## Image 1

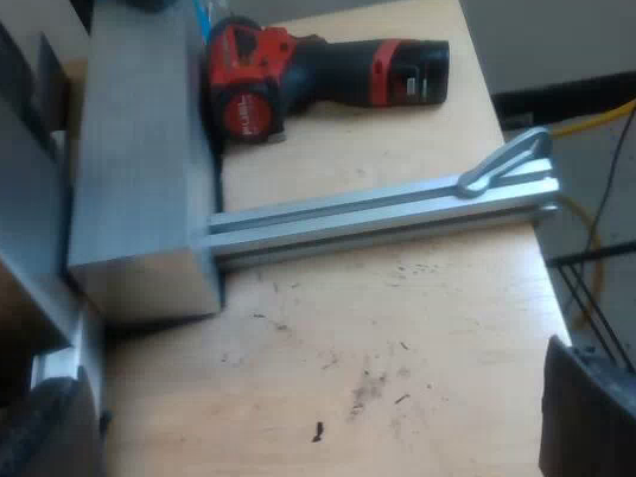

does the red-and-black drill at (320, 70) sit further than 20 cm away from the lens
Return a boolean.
true
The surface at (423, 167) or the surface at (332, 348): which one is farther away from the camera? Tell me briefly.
The surface at (423, 167).
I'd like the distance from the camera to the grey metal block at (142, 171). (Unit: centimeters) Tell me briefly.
Roughly 48.5 cm from the viewpoint.
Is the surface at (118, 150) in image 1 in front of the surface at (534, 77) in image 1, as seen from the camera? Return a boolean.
true
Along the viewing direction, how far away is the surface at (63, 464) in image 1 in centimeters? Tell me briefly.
Somewhere near 8.7 cm.
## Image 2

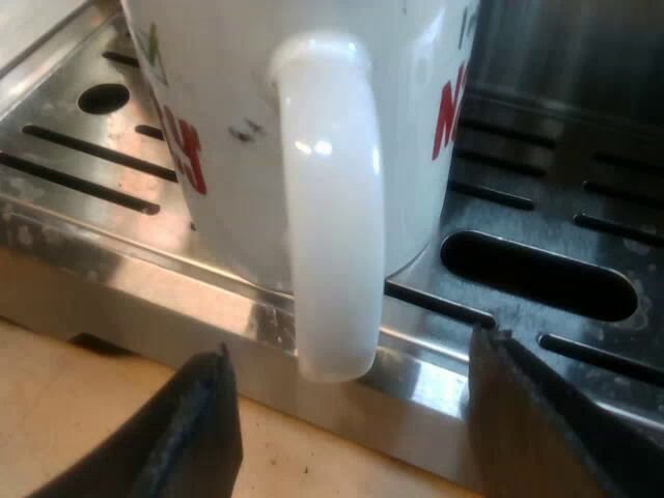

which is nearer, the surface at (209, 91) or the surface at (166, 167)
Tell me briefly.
Should be the surface at (209, 91).
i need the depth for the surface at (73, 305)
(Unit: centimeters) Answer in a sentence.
It's about 20.5 cm away.
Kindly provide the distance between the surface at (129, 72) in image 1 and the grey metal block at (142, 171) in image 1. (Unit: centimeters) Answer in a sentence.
It's about 10.4 cm.
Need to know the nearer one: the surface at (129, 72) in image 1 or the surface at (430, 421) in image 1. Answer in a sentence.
The nearer one is the surface at (430, 421) in image 1.
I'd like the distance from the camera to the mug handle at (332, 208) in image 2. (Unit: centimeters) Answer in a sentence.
That's 10.5 cm.
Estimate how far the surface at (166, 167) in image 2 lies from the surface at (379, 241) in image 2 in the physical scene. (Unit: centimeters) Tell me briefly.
Best guess: 13.2 cm.
